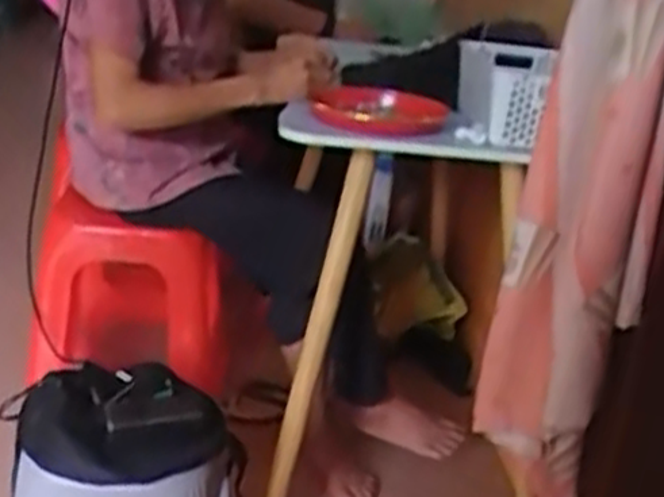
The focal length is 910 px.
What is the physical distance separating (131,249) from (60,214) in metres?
0.147

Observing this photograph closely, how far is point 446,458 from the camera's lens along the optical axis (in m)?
1.706

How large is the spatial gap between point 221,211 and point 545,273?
1.977 ft

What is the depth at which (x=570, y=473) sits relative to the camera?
1390mm

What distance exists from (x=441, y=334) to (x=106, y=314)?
78.9cm

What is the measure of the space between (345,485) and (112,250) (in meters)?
0.598

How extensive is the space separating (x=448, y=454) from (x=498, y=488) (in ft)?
0.381

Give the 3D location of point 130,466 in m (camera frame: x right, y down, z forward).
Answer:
(-0.263, 0.285, 1.197)

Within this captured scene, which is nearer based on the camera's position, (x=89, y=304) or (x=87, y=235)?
(x=87, y=235)

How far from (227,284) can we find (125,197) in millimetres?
343

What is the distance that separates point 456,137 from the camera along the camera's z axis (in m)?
1.269

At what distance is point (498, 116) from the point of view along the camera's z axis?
132.3cm

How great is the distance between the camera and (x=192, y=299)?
1.540 m

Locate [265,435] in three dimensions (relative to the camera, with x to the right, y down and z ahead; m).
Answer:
(-0.139, 0.393, 1.924)

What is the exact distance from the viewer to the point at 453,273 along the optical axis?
2048mm

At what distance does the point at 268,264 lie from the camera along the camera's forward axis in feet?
5.190

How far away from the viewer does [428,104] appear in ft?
4.507

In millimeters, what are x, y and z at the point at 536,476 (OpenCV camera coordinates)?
(314, 351, 1404)

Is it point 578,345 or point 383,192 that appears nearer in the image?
point 578,345

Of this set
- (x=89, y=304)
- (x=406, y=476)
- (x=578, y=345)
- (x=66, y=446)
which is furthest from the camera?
(x=89, y=304)

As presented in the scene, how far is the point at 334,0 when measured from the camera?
2498mm

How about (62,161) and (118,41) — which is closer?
(118,41)

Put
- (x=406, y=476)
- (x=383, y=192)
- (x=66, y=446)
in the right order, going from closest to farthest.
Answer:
(x=66, y=446), (x=406, y=476), (x=383, y=192)
